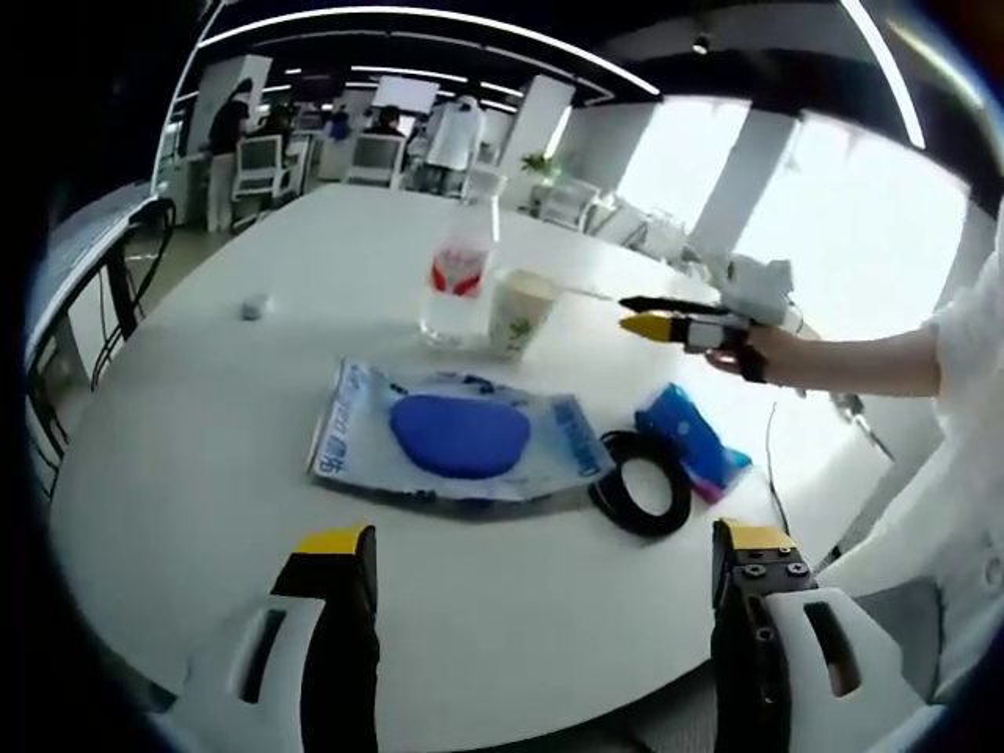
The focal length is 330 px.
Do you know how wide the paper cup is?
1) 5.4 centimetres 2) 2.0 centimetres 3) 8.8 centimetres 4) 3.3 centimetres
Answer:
1
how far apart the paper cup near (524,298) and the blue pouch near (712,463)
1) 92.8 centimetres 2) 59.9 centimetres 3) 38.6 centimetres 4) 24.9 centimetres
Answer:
4
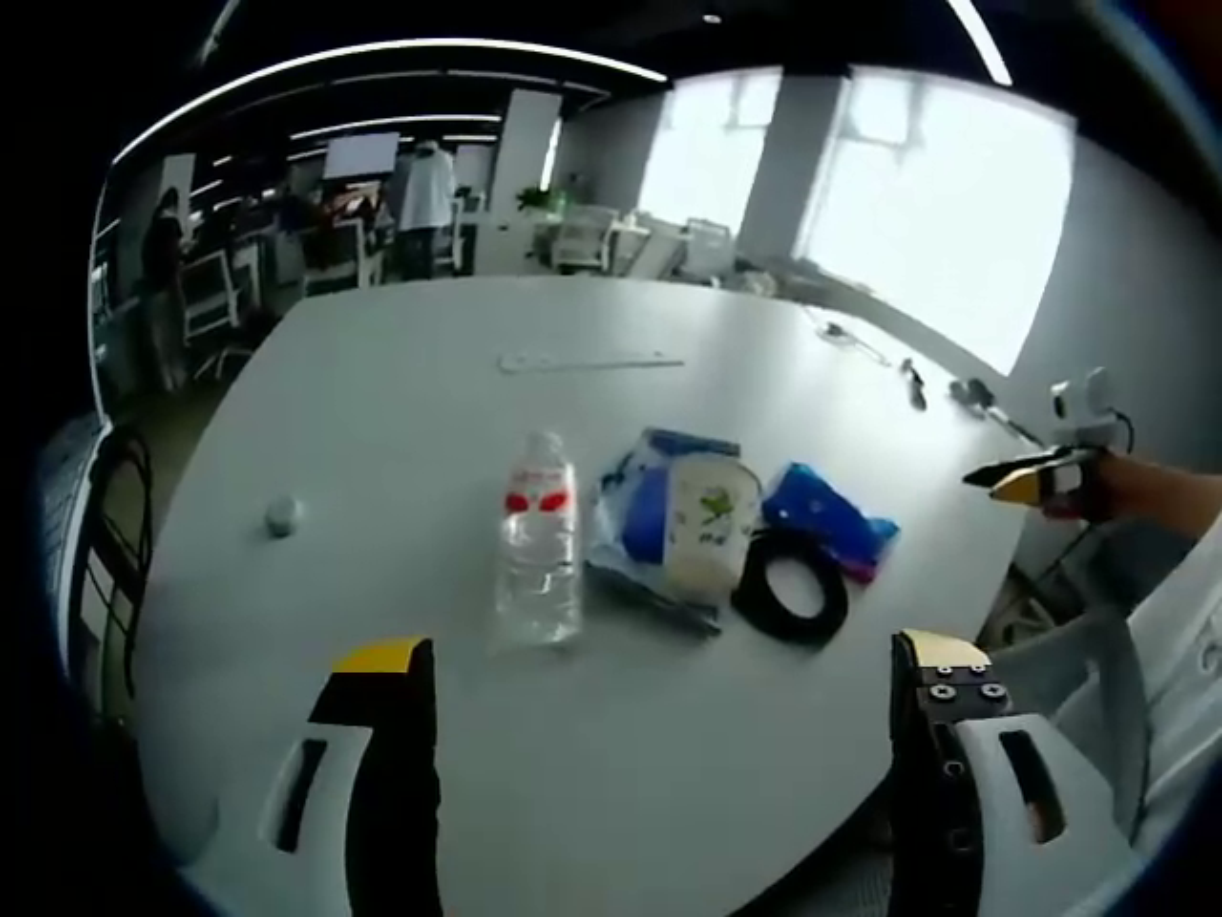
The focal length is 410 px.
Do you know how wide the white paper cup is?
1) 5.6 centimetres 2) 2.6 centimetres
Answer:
1
